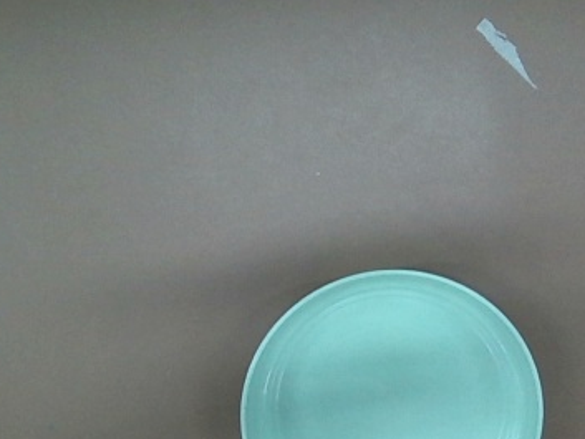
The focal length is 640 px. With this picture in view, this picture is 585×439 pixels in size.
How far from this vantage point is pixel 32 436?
0.454 m

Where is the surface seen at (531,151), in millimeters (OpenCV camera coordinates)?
(155, -45, 410)

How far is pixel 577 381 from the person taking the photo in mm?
413

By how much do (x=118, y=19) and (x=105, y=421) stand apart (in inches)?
10.40

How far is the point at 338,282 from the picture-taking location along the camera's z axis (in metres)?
0.398

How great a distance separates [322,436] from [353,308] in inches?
3.63

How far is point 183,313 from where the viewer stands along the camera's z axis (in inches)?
17.28

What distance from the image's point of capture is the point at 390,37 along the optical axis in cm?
41.6

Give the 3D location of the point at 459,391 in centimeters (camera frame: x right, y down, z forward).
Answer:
(11.4, 11.7, 41.8)

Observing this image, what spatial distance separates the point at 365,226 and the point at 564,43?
6.77 inches

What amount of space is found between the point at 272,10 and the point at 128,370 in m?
0.254

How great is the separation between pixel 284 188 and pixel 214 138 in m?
0.054

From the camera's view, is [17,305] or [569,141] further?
[17,305]

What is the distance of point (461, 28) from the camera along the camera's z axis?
411 millimetres

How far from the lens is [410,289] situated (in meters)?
0.413

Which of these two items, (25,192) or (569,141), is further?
(25,192)

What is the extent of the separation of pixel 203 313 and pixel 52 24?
0.203 metres

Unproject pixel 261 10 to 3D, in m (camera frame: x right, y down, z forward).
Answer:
(-0.018, -0.129, 0.423)

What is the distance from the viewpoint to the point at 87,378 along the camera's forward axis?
1.470ft

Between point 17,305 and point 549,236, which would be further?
point 17,305

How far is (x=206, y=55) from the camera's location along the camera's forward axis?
0.428m
